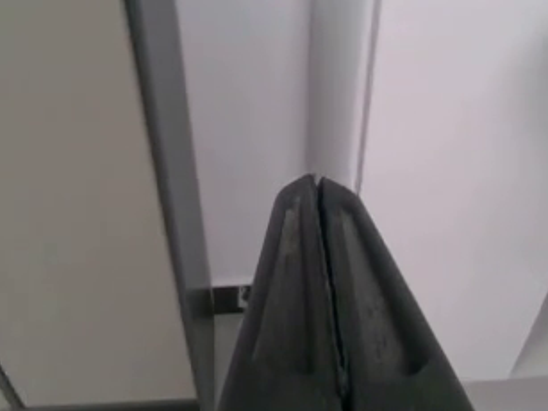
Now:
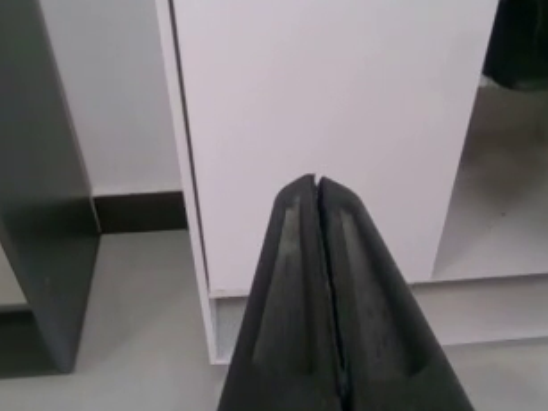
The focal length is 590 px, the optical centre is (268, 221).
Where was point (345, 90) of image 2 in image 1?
[466, 263]
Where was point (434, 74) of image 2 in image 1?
[532, 253]
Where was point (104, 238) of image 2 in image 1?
[219, 319]
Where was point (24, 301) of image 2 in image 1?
[194, 395]
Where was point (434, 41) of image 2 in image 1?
[535, 235]
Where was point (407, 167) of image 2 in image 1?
[503, 307]
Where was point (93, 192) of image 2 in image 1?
[213, 283]
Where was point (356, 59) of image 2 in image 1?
[477, 246]
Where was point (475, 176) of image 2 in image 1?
hidden
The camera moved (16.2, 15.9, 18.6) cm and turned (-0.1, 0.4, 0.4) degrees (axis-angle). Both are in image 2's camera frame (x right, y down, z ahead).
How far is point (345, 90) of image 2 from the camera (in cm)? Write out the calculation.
In image 1: (466, 263)
Lens distortion: small
Corrected for the turn = (466, 263) rotated by (0.1, -0.4, -0.4) degrees = (462, 261)
Parallax in y = 261 − 90 = 171 px
Pixels from centre = 261 − 221 = 40 px
Depth = (focal length × move down − pixels from centre × move ahead) / parallax = (590 × 15.9 − 40 × 18.6) / 171 = (9381 − 744) / 171 = 8637 / 171 = 50.5 cm
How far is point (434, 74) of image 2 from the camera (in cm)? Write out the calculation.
In image 1: (532, 253)
Lens distortion: small
Corrected for the turn = (532, 253) rotated by (0.1, -0.4, -0.4) degrees = (527, 250)
Parallax in y = 250 − 74 = 176 px
Pixels from centre = 250 − 221 = 29 px
Depth = (focal length × move down − pixels from centre × move ahead) / parallax = (590 × 15.9 − 29 × 18.6) / 176 = (9381 − 539.4) / 176 = 8841.6 / 176 = 50.2 cm
